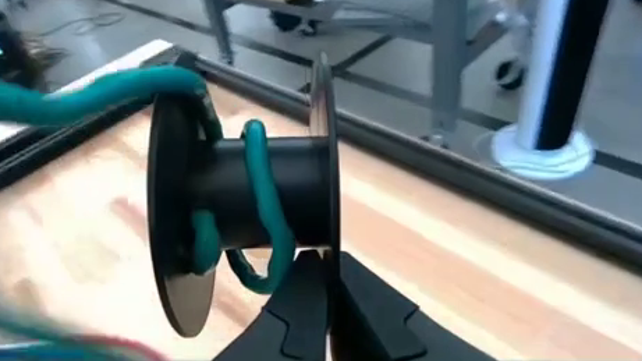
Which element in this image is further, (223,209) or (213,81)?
(213,81)

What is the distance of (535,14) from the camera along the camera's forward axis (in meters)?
1.324

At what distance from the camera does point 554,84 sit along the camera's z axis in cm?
136.2

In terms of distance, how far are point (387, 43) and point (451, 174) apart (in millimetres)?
2098

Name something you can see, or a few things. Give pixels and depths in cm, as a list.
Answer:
- small black spool (243, 206): 10.7 cm

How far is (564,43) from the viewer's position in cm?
128.2

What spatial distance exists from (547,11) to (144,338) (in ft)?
4.326

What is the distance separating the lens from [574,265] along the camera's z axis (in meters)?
0.322

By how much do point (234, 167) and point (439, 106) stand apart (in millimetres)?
1386

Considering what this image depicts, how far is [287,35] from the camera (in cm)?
261.1

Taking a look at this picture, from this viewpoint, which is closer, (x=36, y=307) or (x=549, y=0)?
(x=36, y=307)

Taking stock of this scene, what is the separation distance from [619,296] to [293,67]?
2140mm

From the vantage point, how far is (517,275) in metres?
0.322

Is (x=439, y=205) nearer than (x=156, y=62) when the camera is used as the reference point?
Yes

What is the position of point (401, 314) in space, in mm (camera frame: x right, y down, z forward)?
(13, 21, 73)

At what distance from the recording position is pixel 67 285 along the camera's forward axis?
0.367 meters

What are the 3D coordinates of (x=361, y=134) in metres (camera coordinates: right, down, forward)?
(0.038, -0.045, 0.446)

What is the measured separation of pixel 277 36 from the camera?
8.574 feet
